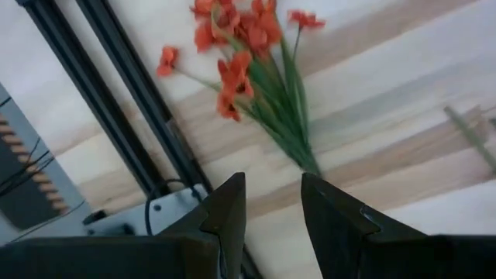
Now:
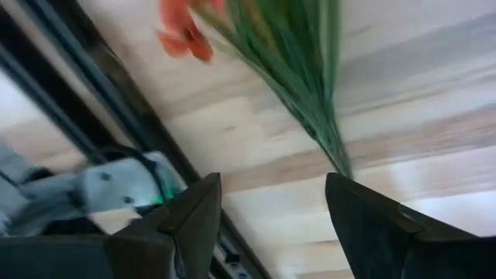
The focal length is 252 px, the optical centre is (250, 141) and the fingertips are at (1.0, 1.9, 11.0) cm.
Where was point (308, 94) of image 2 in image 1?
[294, 140]
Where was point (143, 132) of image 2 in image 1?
[192, 172]
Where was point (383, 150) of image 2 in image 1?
[343, 176]
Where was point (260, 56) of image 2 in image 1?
[266, 121]
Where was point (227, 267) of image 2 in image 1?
out of view
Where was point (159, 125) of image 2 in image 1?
[199, 167]
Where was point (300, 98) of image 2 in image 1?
[290, 141]
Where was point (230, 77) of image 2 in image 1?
[249, 133]
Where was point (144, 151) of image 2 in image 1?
[190, 185]
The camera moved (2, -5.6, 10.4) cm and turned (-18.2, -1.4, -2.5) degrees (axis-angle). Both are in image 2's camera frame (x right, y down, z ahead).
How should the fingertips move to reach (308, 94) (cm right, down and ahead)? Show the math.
In image 1: (294, 140)
Lens distortion: small
Corrected for the turn = (294, 140) rotated by (18.2, 1.4, 2.5) degrees = (305, 59)
Shift in y = 59 − 94 = -35 px
Pixels from centre = 59 − 141 = -82 px
Depth = (focal length × move down − pixels from centre × move ahead) ÷ shift = (252 × (-5.6) − (-82) × 10.4) ÷ (-35) = (-1411.2 − (-852.8)) ÷ (-35) = -558.4 ÷ (-35) = 16.0 cm
Right of the camera = (x − centre x) × depth ÷ focal length = (308 − 250) × 16.0 ÷ 252 = 3.7 cm
Down from the camera = (y − centre y) × depth ÷ focal length = (94 − 141) × 16.0 ÷ 252 = -3.0 cm
From the fingertips = (right, down, depth) − fingertips = (3.7, -3.0, 16.0) − (1.0, 1.9, 11.0) = (2.7, -4.9, 5.0) cm
Between the fingers? no
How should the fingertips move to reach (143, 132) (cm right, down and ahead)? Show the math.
In image 1: (192, 172)
Lens distortion: small
Corrected for the turn = (192, 172) rotated by (18.2, 1.4, 2.5) degrees = (198, 89)
Shift in x = 198 − 143 = 55 px
Pixels from centre = 198 − 250 = -52 px
Depth = (focal length × move right − pixels from centre × move ahead) ÷ shift = (252 × 2 − (-52) × 10.4) ÷ 55 = (504 − (-540.8)) ÷ 55 = 1044.8 ÷ 55 = 19.0 cm
Right of the camera = (x − centre x) × depth ÷ focal length = (143 − 250) × 19.0 ÷ 252 = -8.1 cm
Down from the camera = (y − centre y) × depth ÷ focal length = (132 − 141) × 19.0 ÷ 252 = -0.7 cm
From the fingertips = (right, down, depth) − fingertips = (-8.1, -0.7, 19.0) − (1.0, 1.9, 11.0) = (-9.1, -2.6, 8.0) cm
Between the fingers? no
